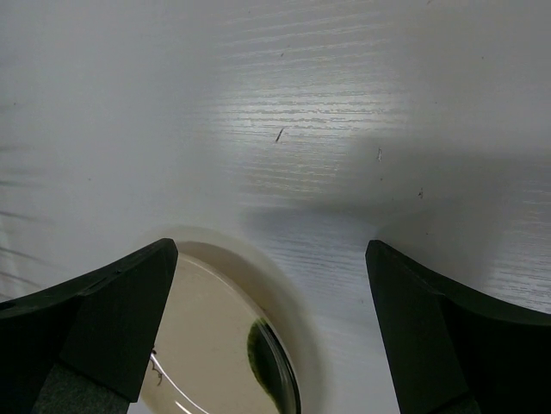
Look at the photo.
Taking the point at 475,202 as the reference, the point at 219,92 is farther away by 4.0 cm.
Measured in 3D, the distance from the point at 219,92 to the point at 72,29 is 11.4 cm.
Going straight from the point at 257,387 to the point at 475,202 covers 16.3 cm.
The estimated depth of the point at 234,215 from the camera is 18.1 cm.
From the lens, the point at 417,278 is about 9.7 cm away.
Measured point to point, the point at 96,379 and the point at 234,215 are 10.4 cm apart.
